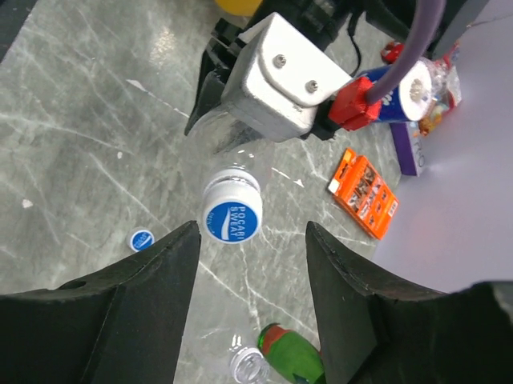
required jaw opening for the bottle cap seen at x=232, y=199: 0.029 m
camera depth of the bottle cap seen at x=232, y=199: 0.147 m
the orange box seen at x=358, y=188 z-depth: 0.611 m
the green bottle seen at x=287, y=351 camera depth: 0.492 m
